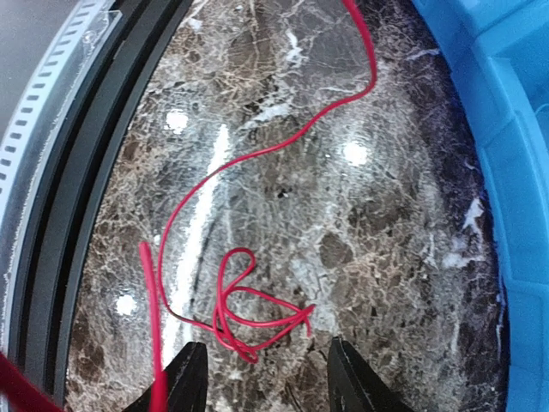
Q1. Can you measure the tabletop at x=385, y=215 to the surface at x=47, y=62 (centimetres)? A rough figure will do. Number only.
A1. 27

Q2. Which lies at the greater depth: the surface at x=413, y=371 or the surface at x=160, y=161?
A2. surface at x=160, y=161

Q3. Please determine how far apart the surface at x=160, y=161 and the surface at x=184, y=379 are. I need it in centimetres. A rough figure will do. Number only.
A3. 11

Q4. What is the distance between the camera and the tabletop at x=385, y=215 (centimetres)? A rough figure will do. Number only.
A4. 14

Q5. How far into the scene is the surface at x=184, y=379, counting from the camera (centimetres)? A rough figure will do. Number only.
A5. 7

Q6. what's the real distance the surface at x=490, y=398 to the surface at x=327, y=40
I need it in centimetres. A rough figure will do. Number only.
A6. 24

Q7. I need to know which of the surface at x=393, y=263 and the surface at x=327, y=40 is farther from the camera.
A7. surface at x=327, y=40

